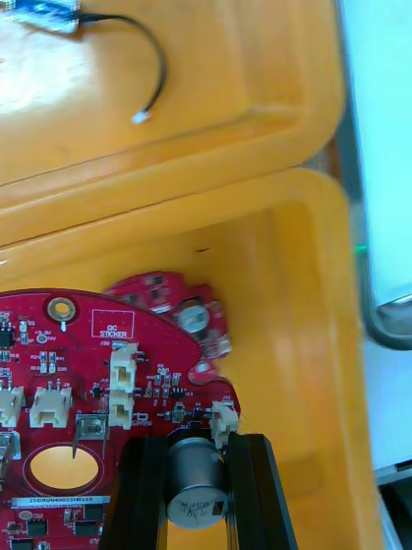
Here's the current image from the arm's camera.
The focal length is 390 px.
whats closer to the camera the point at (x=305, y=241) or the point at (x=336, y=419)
The point at (x=305, y=241), by the look of it.
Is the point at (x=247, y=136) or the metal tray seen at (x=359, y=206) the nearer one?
the point at (x=247, y=136)
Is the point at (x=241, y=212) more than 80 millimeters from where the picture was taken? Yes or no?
Yes.
